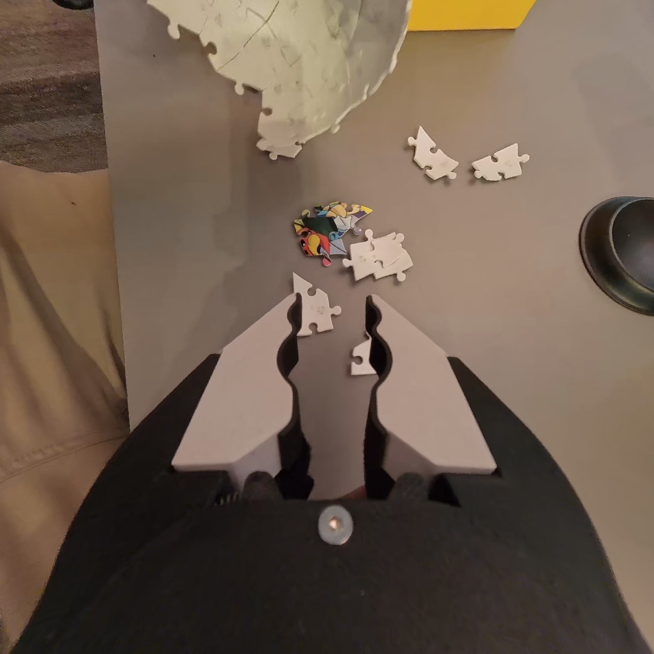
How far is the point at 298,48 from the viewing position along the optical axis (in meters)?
0.176

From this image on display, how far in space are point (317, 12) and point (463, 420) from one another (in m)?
0.224

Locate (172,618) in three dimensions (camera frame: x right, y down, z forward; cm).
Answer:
(-2.1, 4.0, 4.1)

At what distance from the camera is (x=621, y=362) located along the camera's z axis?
0.182 metres

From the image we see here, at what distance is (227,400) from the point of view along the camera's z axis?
78 mm

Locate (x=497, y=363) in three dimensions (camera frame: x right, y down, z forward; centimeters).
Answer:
(10.7, 2.3, 18.0)

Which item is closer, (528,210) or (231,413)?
(231,413)

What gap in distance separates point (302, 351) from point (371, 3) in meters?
0.185

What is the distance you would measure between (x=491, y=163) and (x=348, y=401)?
20.2cm

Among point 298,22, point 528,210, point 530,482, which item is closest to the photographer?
point 530,482

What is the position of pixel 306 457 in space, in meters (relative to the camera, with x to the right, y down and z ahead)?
(-0.012, 0.074, 0.165)

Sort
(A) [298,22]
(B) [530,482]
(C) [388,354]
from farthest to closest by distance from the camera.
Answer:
(A) [298,22] > (C) [388,354] > (B) [530,482]

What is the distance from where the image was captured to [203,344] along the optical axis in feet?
0.584

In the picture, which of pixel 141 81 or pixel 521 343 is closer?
pixel 521 343

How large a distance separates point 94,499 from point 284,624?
0.044 m

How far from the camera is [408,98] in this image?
0.741 ft

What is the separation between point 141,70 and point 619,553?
1.462ft

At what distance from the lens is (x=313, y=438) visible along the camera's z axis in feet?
0.548

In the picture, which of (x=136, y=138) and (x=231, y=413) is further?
(x=136, y=138)

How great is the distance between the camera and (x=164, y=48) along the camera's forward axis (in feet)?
0.753

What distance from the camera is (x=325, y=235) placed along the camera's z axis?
19.0 cm

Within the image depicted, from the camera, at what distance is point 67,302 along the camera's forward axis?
0.632 ft

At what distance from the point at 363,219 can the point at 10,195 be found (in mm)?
255
